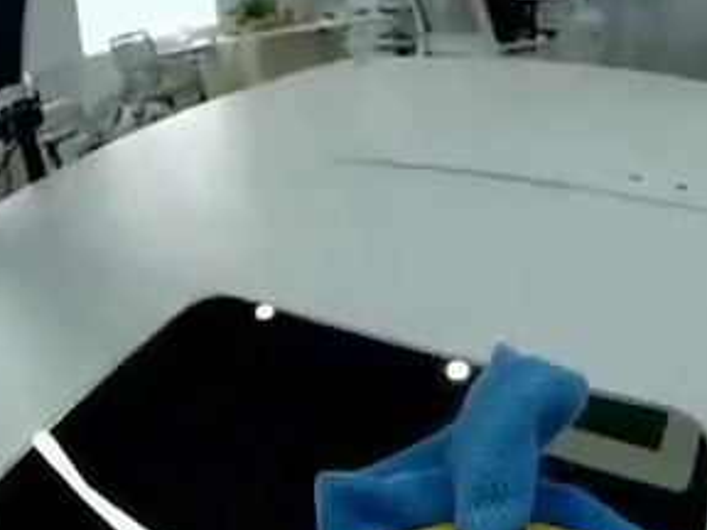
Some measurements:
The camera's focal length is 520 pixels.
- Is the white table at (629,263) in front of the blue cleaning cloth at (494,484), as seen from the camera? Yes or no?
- No
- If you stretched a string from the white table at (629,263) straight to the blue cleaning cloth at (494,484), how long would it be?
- Just about 18.0 cm.
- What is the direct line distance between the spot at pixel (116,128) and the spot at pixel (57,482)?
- ~460.3 cm
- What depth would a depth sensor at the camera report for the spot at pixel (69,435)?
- Roughly 18.0 cm from the viewpoint.
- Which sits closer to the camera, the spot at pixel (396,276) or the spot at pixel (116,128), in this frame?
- The spot at pixel (396,276) sits closer.
